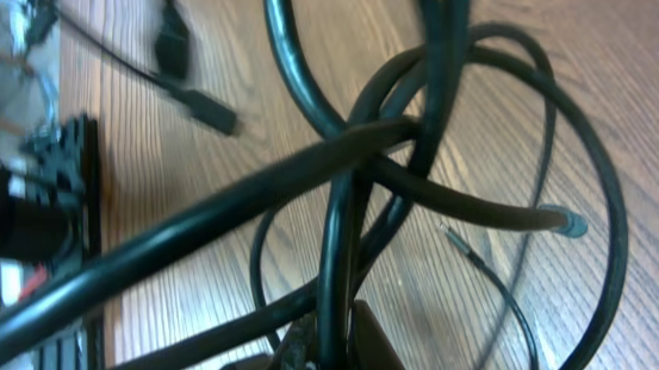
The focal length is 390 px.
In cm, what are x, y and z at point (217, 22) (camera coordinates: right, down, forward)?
(-13.8, -20.1, 47.6)

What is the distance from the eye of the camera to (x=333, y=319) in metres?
0.077

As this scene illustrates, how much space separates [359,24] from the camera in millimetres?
409

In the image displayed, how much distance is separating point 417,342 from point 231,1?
1.439ft

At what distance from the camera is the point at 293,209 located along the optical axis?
1.186ft

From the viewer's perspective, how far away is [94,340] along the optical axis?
0.374m

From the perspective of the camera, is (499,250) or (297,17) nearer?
(499,250)

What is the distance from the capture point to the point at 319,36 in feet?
1.376

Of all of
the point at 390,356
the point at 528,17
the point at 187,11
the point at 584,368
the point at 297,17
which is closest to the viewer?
the point at 390,356

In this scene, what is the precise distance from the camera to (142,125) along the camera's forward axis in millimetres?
457

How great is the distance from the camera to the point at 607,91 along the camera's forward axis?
30.9 cm

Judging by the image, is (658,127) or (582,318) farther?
(658,127)

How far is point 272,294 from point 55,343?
0.215 m

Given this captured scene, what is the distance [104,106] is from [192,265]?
10.08 inches

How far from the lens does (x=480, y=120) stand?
33.4 centimetres

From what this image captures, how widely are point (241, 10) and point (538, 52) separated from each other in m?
0.338

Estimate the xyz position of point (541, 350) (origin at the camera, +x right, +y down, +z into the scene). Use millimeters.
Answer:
(150, 117, 267)

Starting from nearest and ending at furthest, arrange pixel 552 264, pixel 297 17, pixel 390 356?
pixel 390 356
pixel 552 264
pixel 297 17

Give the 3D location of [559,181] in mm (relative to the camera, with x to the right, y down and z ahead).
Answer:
(183, -3, 298)

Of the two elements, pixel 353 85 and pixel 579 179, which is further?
pixel 353 85

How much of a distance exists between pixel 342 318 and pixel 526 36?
363mm

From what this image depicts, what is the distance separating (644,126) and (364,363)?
0.342 metres

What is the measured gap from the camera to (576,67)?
323 mm
